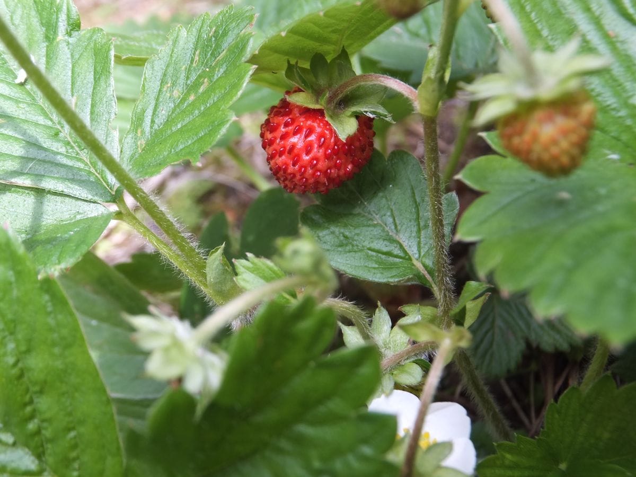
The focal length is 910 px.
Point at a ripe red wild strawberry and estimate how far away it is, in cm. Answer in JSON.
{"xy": [312, 148], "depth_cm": 12.3}
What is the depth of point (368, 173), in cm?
13.1
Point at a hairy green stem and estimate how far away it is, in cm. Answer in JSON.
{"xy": [244, 306], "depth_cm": 8.9}
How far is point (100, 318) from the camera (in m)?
0.145
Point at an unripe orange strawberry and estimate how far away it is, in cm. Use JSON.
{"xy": [540, 107], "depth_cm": 8.7}
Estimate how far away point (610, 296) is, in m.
0.088
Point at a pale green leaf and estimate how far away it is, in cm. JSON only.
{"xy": [188, 91], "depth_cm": 12.6}
